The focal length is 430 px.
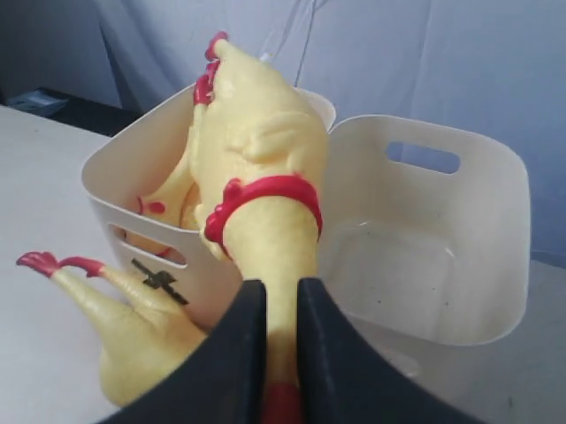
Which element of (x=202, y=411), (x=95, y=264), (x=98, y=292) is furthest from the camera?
(x=95, y=264)

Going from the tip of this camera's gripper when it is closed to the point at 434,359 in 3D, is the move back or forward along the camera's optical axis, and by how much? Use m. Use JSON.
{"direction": "forward", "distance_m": 0.145}

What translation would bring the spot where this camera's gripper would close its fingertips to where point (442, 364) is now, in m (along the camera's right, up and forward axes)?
(0.098, -0.072, 0.147)

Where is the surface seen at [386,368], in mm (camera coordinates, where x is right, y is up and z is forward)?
(17, -29, 74)

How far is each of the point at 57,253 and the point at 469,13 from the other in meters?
0.541

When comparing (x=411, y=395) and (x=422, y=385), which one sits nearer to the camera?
(x=411, y=395)

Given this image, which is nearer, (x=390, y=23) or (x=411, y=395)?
(x=411, y=395)

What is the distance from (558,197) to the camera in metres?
0.577

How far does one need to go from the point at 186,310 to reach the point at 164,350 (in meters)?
0.082

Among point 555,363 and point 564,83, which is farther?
point 564,83

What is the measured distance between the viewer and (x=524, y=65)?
0.502m

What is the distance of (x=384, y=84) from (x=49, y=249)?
0.472m

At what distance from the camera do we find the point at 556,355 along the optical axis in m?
0.408

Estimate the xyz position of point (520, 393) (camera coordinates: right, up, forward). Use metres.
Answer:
(0.206, -0.173, 0.380)

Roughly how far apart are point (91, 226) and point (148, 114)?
172 mm

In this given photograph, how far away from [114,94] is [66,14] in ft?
0.642

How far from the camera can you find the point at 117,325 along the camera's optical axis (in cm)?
32.8

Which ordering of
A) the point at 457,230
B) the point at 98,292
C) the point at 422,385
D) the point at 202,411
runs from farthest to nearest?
1. the point at 457,230
2. the point at 98,292
3. the point at 422,385
4. the point at 202,411

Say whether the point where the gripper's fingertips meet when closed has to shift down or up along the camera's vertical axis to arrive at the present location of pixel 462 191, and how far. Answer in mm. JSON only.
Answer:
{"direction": "up", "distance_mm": 35}

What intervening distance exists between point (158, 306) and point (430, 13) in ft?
1.444

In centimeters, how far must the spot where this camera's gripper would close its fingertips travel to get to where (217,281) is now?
25.6

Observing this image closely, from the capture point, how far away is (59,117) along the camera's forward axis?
1104 millimetres

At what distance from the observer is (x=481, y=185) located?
43.7 cm

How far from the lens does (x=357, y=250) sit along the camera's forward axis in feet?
1.646

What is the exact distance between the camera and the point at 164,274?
38.6 centimetres

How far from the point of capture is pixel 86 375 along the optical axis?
1.287 ft

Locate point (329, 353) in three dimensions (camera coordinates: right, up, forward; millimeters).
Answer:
(9, -29, 78)
